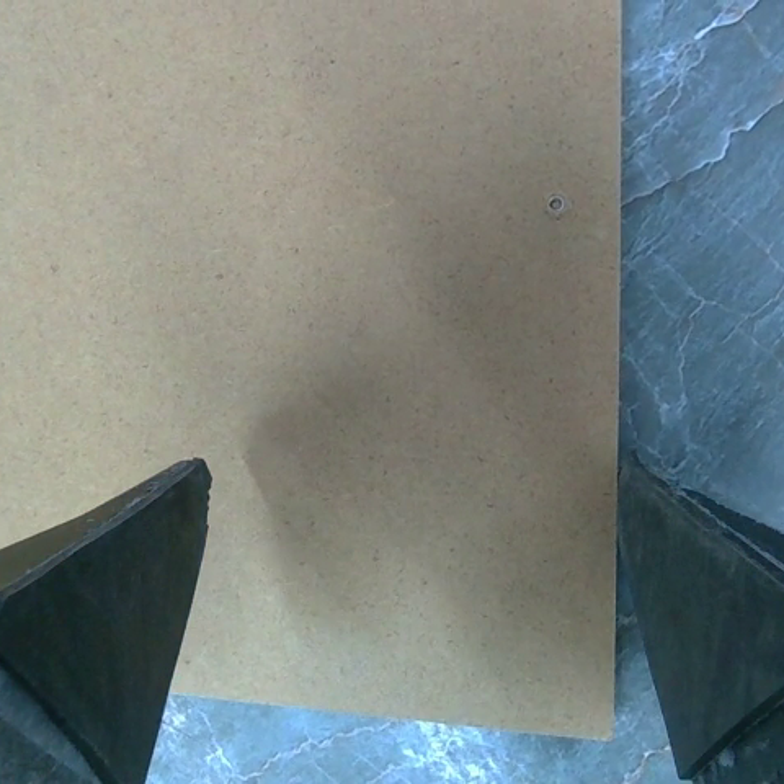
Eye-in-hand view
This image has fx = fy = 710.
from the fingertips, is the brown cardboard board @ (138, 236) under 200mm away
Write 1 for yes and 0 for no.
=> 1
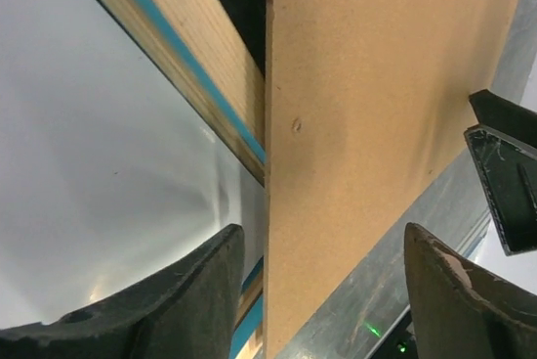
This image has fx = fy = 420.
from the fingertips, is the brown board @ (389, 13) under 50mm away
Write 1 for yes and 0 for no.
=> 0
